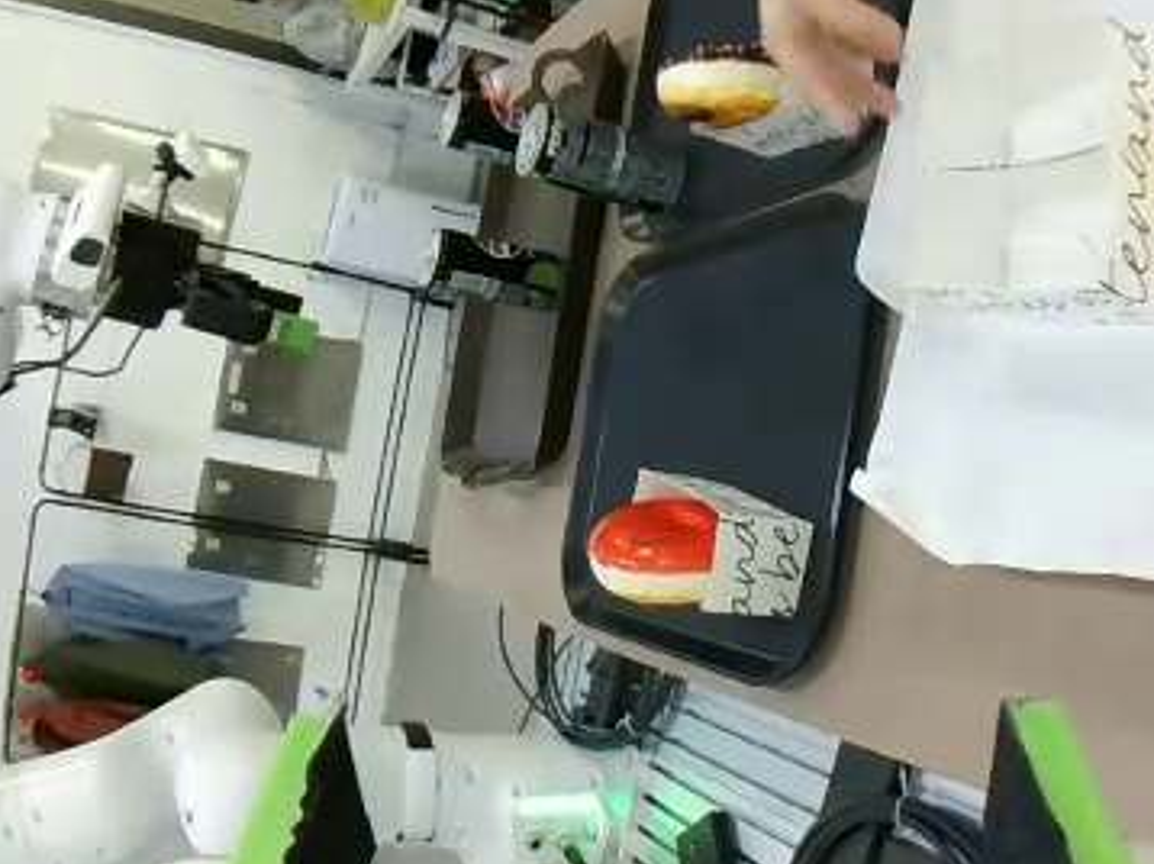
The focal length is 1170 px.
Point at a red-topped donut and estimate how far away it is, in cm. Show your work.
Location: (655, 546)
Edge pixels: (652, 501), (652, 604)
Span in pixels = 604 - 501 = 103 px
Actual span: about 5.6 cm
Depth = focal length * actual span / span in pixels = 1170 * 5.6 / 103 = 63.6 cm
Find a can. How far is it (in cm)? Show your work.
Location: (585, 156)
Edge pixels: (521, 138), (680, 181)
Span in pixels = sqrt((680 - 521)^2 + (181 - 138)^2) = 165 px
Actual span: about 11.2 cm
Depth = focal length * actual span / span in pixels = 1170 * 11.2 / 165 = 79.4 cm
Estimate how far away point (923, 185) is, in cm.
47.8
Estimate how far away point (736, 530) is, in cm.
57.9
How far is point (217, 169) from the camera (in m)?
4.048
